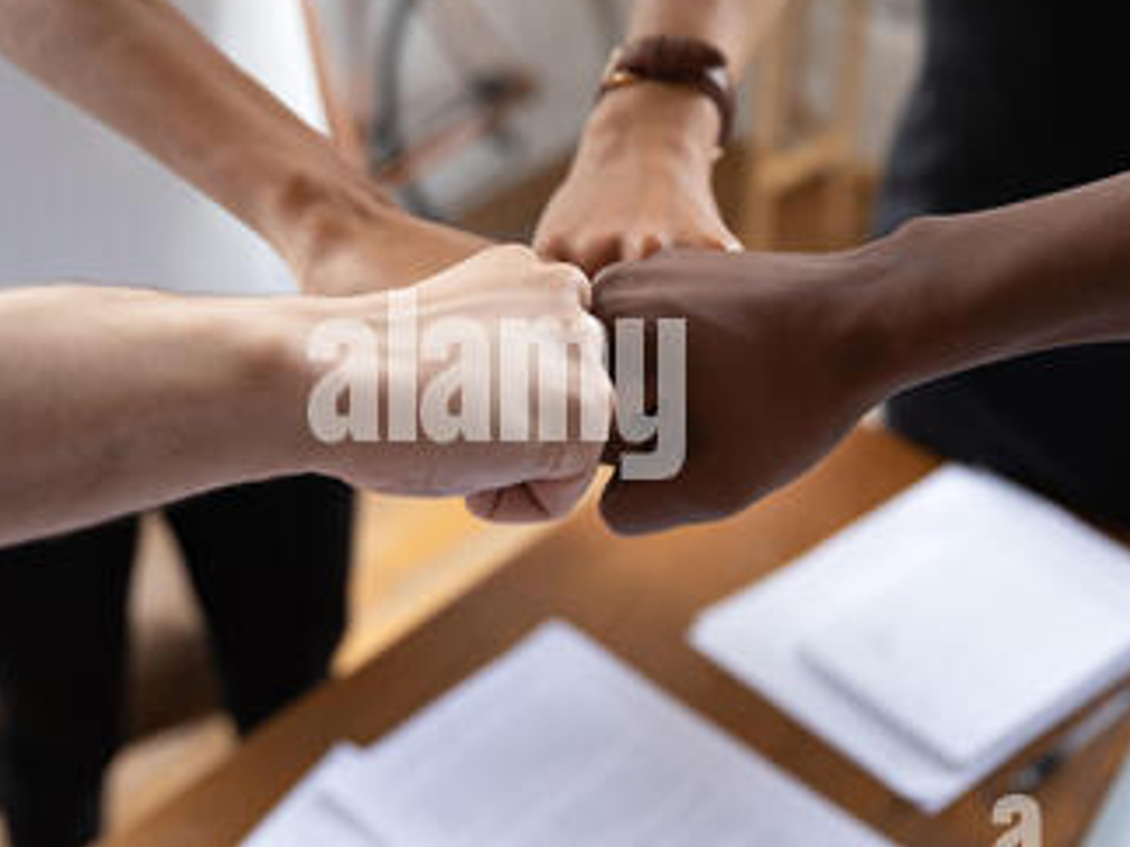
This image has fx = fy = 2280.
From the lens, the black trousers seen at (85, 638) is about 190 cm away.
